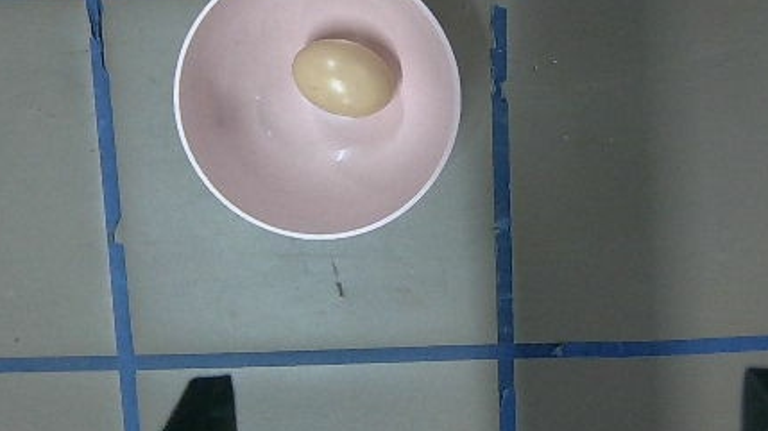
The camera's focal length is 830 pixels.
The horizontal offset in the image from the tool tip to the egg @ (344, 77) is 5.4 cm to the left.
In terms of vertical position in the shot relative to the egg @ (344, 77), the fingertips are further down.
